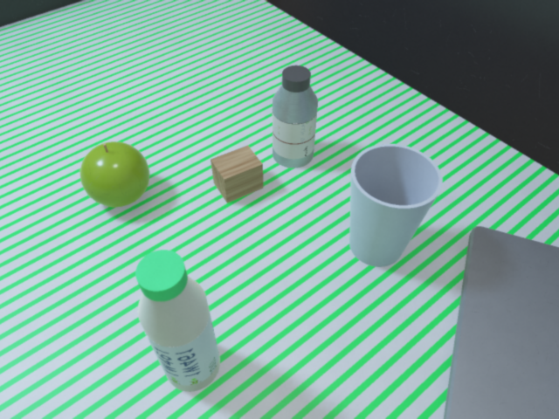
- Check if the cup at (391,185) is closer to camera than the bottle at (177,321). Write 1 for yes and 0 for no.
- 0
- What is the Euclidean distance between the cup at (391,185) and the block at (238,173)? No need to be exact. Write numbers in words.
- One hundred fifty-nine millimetres
- Please identify which of the point at (527,407) and the block at (238,173) is nearest the camera.
- The point at (527,407)
- From where this photo was taken, how far away is the point at (181,349)? No need to be exact. Write numbers in words.
- Three hundred eighteen millimetres
- Is the point at (447,303) more in the foreground than the point at (128,408)? Write 1 for yes and 0 for no.
- 0
- Give me the depth of the point at (478,319). No need to be exact. Write numbers in words.
- Four hundred fourteen millimetres
